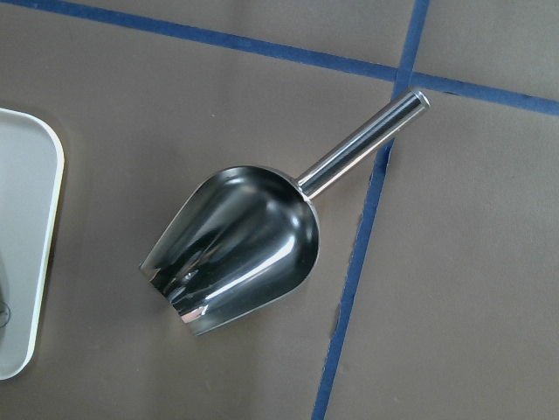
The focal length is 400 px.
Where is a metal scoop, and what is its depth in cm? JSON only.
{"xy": [238, 248], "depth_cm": 29.6}
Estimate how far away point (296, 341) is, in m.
0.326
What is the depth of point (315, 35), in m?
0.300
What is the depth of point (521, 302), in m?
0.308
